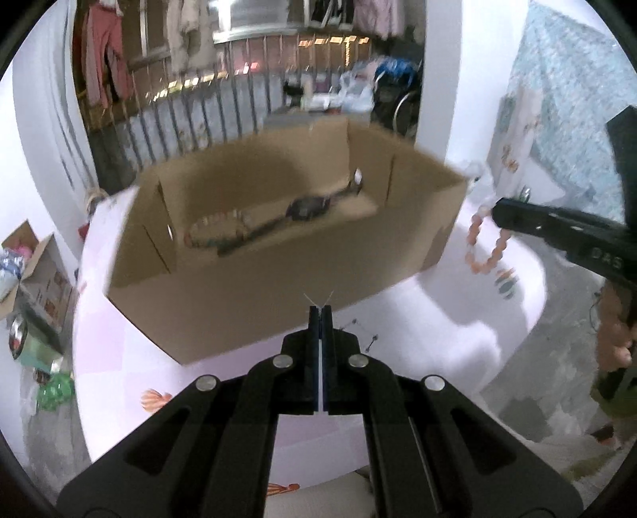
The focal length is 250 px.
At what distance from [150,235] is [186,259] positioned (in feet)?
0.232

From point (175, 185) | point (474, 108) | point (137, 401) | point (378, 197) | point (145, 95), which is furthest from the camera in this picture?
point (145, 95)

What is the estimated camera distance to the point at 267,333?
20.4cm

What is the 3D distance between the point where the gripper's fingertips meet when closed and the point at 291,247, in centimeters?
4.4

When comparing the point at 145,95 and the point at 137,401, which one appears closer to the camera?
the point at 137,401

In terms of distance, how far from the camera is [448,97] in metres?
0.992

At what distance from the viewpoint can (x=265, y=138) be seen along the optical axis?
0.296 meters

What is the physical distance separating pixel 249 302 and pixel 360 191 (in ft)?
0.875

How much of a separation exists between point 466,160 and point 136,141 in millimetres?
2643

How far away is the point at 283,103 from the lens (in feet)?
6.437

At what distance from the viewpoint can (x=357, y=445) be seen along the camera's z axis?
0.478 ft

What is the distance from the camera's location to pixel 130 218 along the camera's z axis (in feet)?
0.561

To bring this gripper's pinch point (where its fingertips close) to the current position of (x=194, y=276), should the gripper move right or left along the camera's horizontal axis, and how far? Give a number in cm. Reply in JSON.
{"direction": "left", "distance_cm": 7.1}

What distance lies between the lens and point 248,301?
0.162 meters

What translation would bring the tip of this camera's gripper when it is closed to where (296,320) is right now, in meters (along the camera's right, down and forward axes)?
(-0.021, 0.023, 0.078)

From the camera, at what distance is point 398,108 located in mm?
1445

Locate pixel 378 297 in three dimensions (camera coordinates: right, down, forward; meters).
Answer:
(0.057, 0.042, 0.240)

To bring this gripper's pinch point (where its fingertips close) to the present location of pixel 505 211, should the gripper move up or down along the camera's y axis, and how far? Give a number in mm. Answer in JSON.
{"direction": "up", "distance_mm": 65}

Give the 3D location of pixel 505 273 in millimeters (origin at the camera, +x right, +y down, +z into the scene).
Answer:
(233, 23, 246)

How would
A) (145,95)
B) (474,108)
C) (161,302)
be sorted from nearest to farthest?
(161,302), (474,108), (145,95)

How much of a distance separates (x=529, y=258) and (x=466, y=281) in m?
0.138

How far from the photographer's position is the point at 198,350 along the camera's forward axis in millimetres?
180

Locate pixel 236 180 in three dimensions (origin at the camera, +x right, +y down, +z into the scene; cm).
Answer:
(-11.7, -10.3, 31.4)

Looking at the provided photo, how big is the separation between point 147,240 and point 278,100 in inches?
88.34

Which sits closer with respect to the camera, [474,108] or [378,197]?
[378,197]

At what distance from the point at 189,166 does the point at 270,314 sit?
0.225 m

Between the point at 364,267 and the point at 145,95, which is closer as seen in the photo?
the point at 364,267
